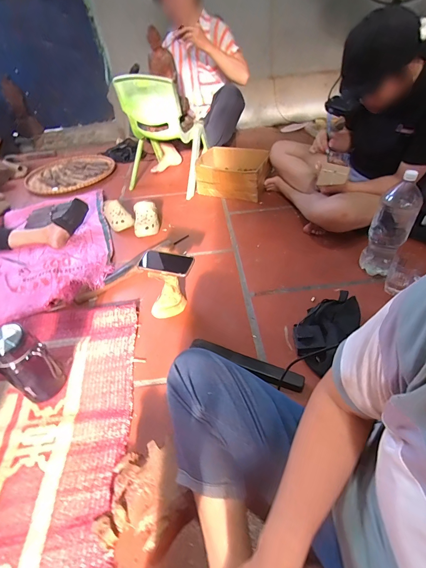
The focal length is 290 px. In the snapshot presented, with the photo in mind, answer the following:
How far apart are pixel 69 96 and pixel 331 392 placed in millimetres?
2417

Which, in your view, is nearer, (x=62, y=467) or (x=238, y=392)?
(x=238, y=392)

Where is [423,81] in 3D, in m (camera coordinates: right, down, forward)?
(0.610, -0.584, 0.836)

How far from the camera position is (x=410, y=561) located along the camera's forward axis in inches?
8.62

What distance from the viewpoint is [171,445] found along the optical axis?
553 mm

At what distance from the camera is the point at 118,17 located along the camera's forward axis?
1.559 metres

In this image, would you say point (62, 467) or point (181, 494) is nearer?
point (181, 494)

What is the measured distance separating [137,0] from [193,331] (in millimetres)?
1674

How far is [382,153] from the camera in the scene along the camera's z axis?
117.2 centimetres

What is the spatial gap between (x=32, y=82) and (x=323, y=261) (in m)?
2.106

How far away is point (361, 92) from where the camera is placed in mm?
841

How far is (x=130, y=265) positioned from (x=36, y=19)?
68.11 inches

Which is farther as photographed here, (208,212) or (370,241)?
(208,212)

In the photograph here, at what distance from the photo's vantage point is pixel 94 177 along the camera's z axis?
5.218ft

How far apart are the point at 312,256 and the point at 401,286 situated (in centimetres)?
30.2

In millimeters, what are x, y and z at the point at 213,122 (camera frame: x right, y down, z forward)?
(1, -802, 1438)

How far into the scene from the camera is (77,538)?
0.533 meters

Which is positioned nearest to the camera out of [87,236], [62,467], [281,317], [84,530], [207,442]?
[207,442]

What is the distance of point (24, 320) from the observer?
892 mm

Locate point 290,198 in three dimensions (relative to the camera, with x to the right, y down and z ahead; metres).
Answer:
(0.341, -0.378, 1.277)

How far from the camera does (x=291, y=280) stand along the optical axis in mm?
1007

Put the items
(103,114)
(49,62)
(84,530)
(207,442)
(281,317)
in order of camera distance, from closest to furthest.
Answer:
(207,442) → (84,530) → (281,317) → (49,62) → (103,114)

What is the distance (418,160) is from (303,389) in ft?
3.614
